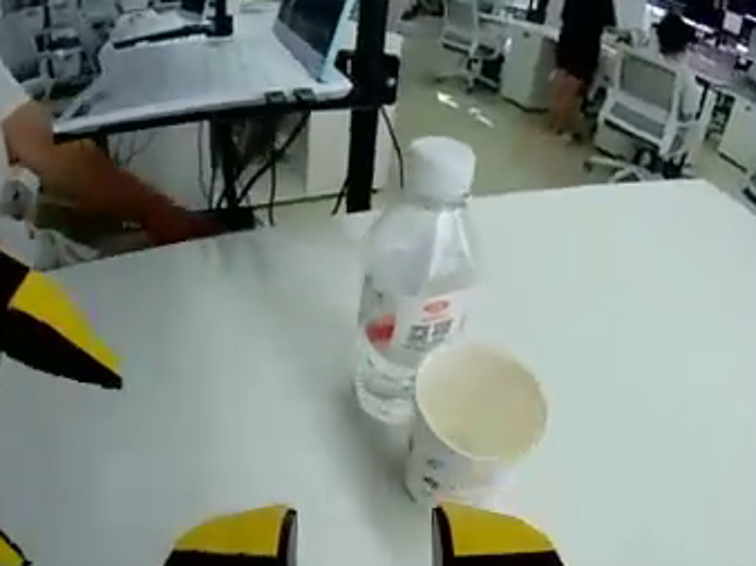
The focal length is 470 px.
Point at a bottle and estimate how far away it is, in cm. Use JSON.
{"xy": [421, 256], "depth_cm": 22.0}
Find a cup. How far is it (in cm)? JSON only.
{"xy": [479, 406], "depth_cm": 24.2}
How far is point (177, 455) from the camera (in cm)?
26.4
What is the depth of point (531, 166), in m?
2.72
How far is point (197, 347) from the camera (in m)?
0.34
